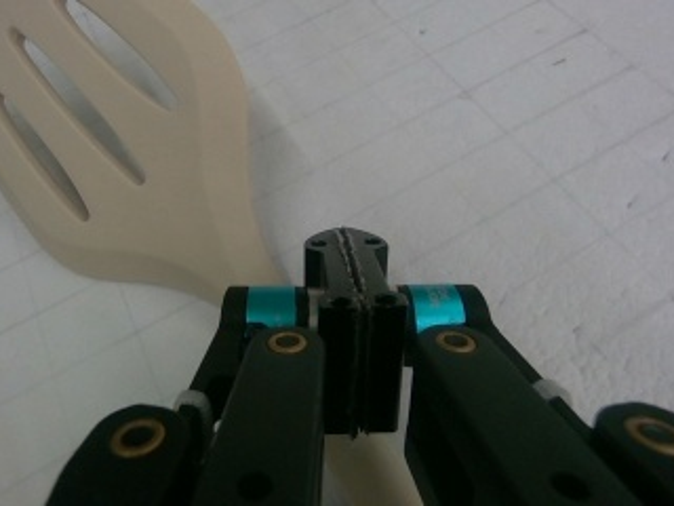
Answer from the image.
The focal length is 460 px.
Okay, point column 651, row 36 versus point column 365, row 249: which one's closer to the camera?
Point column 365, row 249
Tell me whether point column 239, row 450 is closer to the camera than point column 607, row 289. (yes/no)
Yes
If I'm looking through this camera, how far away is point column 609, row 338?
0.111 m
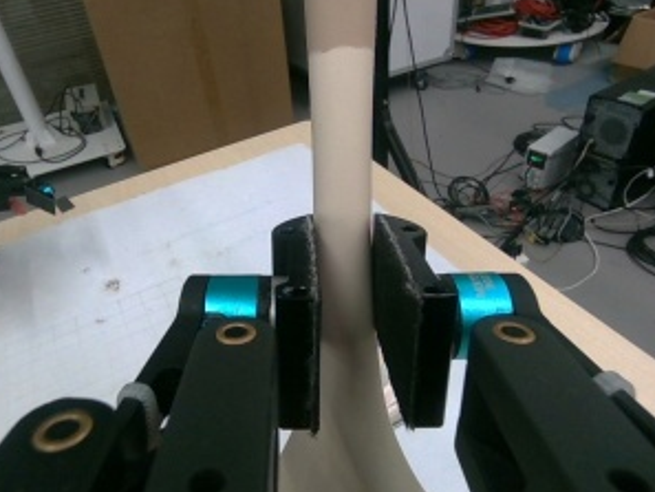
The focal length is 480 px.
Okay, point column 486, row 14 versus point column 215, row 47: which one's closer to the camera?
Point column 215, row 47
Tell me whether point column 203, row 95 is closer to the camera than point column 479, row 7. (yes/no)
Yes
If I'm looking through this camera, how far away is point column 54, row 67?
2.229 m
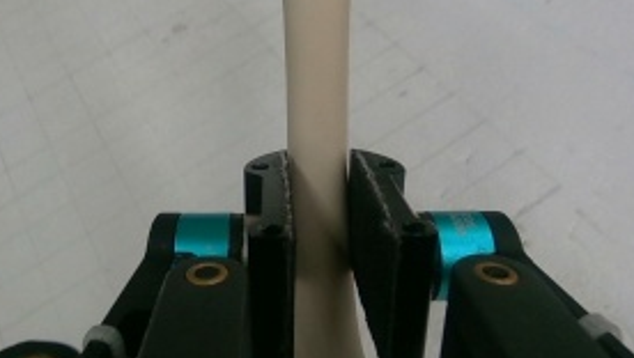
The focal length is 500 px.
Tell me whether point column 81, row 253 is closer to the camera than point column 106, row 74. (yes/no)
Yes
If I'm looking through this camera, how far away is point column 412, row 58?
0.237 m
